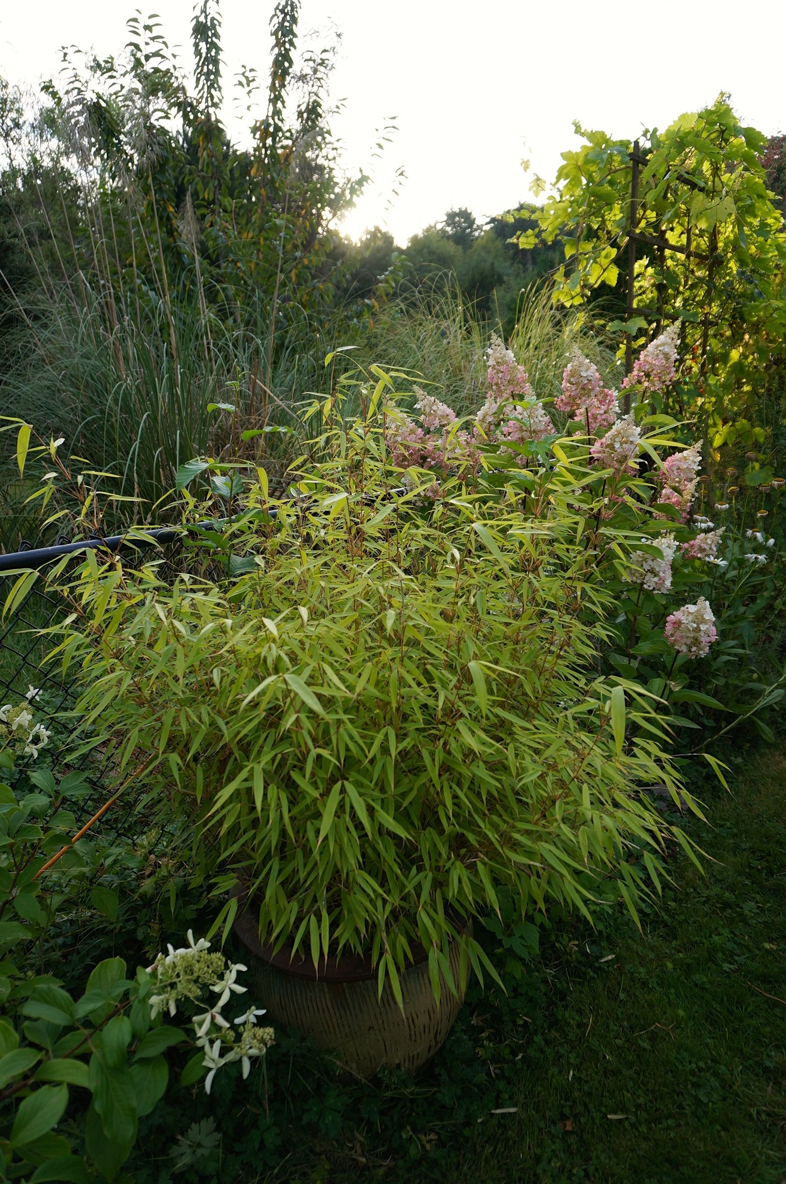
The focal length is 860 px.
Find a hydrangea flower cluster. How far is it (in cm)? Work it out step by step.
Location: (211, 1022)
Edges: (169, 946), (250, 1067)
Apparent size = sqrt((250 - 169)^2 + (1067 - 946)^2) = 146 px
Physical size ≈ 20.5 cm
Distance from the camera = focal length * physical size / apparent size = 860 * 20.5 / 146 = 120.8 cm
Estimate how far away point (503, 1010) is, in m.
1.732
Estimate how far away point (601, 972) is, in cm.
187.6
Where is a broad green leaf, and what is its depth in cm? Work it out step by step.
Location: (114, 1100)
Edges: (96, 1053), (127, 1142)
Apparent size = sqrt((127 - 96)^2 + (1142 - 1053)^2) = 94 px
Physical size ≈ 11.7 cm
Distance from the camera = focal length * physical size / apparent size = 860 * 11.7 / 94 = 107.0 cm
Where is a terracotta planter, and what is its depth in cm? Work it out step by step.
Location: (352, 1004)
Edges: (250, 969), (445, 1037)
Apparent size = sqrt((445 - 250)^2 + (1037 - 969)^2) = 207 px
Physical size ≈ 35.6 cm
Distance from the camera = focal length * physical size / apparent size = 860 * 35.6 / 207 = 147.9 cm
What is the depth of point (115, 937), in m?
1.709
